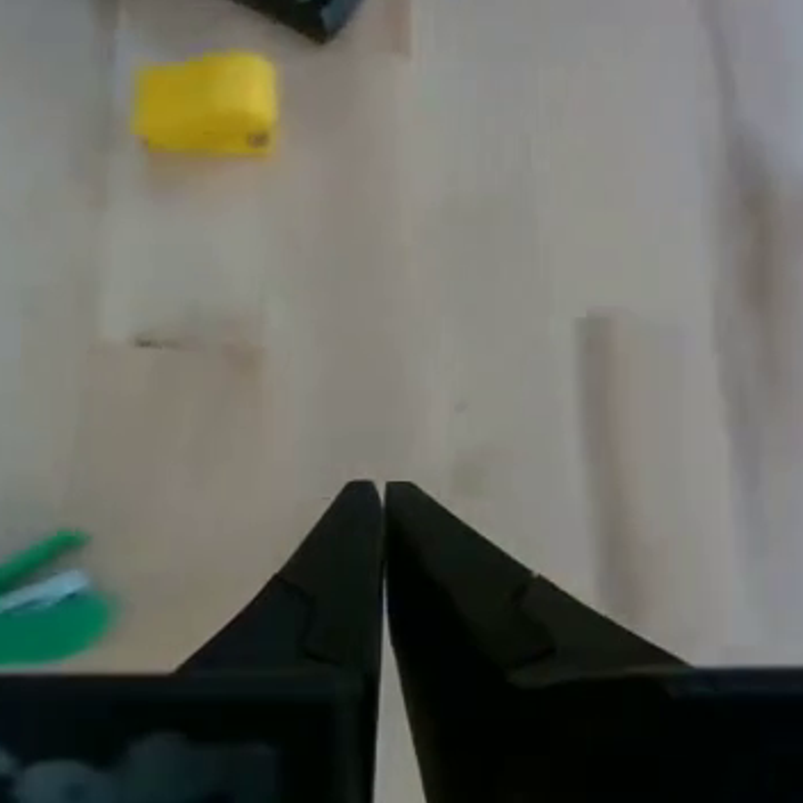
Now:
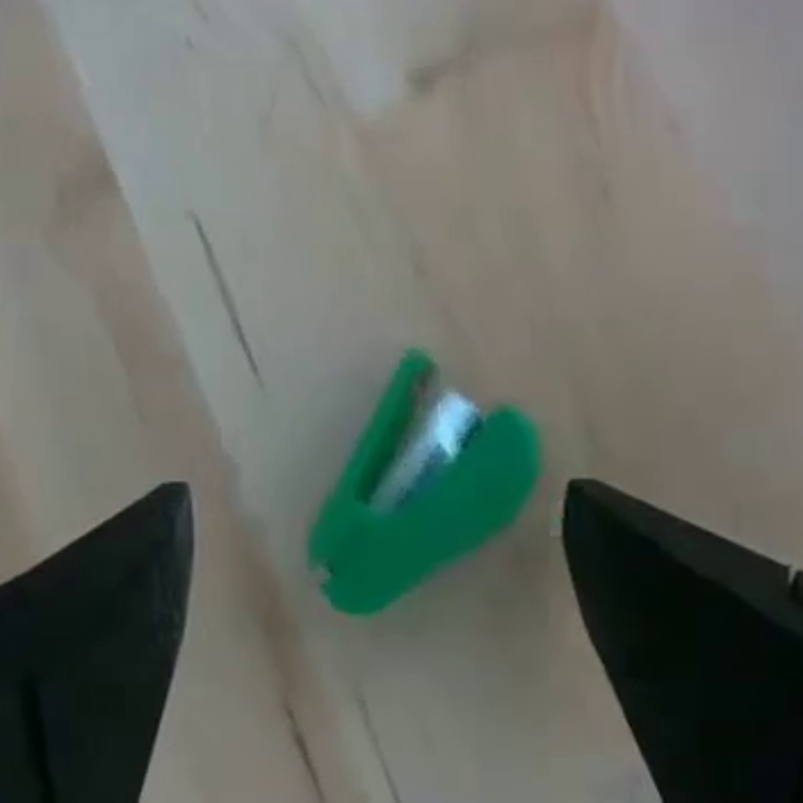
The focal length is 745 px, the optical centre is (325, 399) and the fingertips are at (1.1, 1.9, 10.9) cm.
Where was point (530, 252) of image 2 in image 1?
[151, 482]
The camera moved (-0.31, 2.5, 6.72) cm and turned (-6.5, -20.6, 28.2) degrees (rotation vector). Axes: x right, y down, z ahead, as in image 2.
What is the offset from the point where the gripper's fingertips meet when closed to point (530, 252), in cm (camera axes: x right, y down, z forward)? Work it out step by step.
In image 1: (151, 482)
Lens distortion: small
Corrected for the turn = (151, 482) rotated by (6.5, 20.6, -28.2) degrees = (451, 405)
Disparity in y = 405 − 252 = 153 px
Pixels from centre = 405 − 399 = 6 px
Depth = (focal length × move down − pixels from centre × move ahead) ÷ disparity = (745 × 2.5 − 6 × 6.72) ÷ 153 = (1862.5 − 40.32) ÷ 153 = 1822.18 ÷ 153 = 11.9 cm
Right of the camera = (x − centre x) × depth ÷ focal length = (530 − 325) × 11.9 ÷ 745 = 3.3 cm
Down from the camera = (y − centre y) × depth ÷ focal length = (252 − 399) × 11.9 ÷ 745 = -2.3 cm
Offset = (right, down, depth) − fingertips = (3.3, -2.3, 11.9) − (1.1, 1.9, 10.9) = (2.2, -4.2, 1.0) cm
Between the fingers? no
